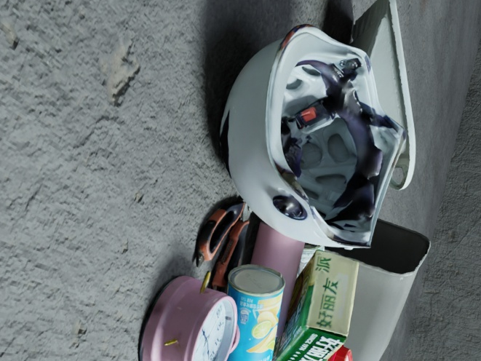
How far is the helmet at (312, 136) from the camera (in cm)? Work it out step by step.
Opposite edges: (346, 44), (281, 234)
Real size ~ 23.1 cm
Apparent size = sqrt((346 - 281)**2 + (234 - 44)**2) = 201 px
Focal length ~ 670 px
Distance from the camera = focal length * real size / apparent size = 670 * 23.1 / 201 = 77.0 cm
